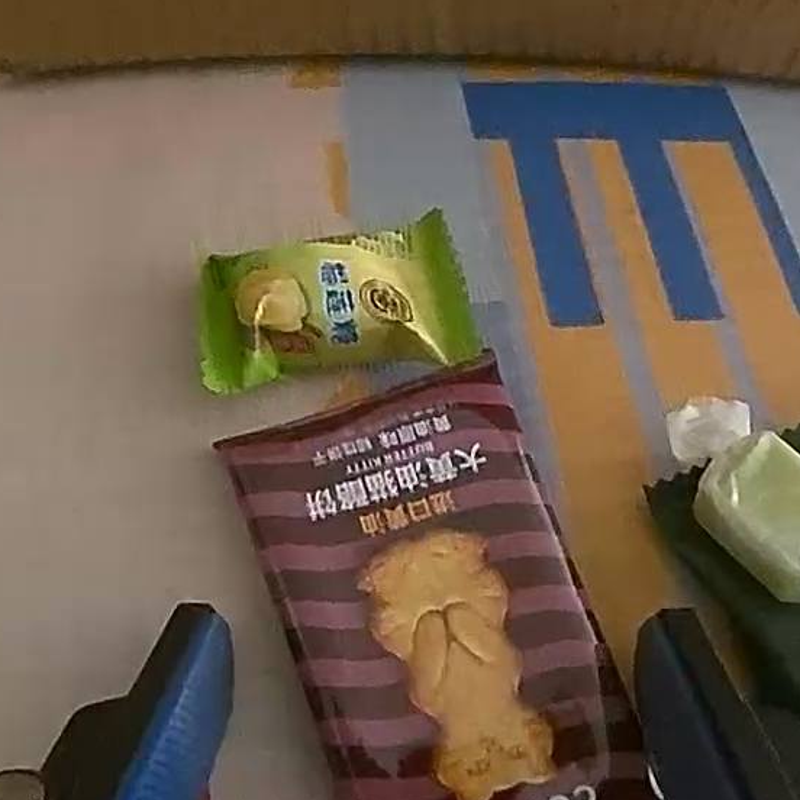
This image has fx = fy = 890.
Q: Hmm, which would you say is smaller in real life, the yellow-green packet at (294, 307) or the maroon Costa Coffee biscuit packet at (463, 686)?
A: the yellow-green packet
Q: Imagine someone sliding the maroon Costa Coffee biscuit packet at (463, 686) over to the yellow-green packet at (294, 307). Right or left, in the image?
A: left
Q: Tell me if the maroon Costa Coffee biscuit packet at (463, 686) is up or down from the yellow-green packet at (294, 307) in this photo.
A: down
